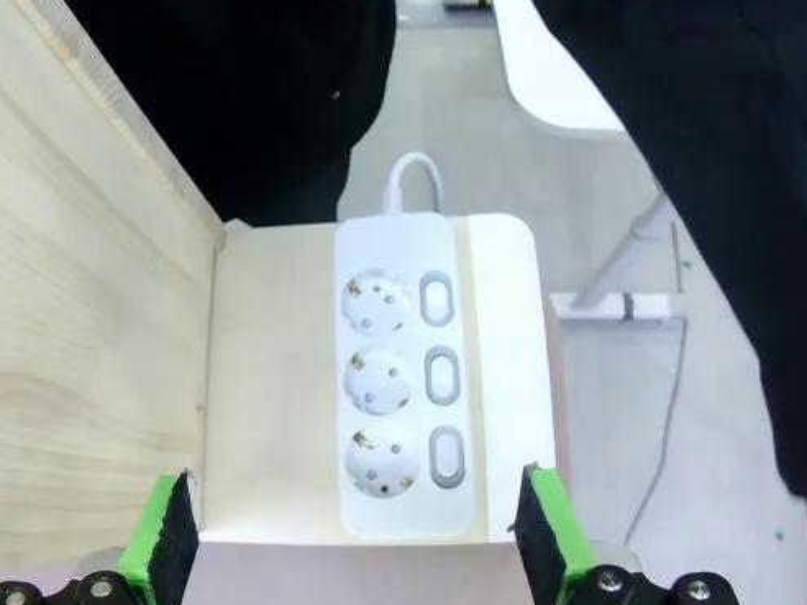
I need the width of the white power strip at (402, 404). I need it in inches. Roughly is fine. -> 3in
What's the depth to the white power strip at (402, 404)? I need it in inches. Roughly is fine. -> 12in
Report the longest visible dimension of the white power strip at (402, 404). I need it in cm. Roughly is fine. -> 18cm
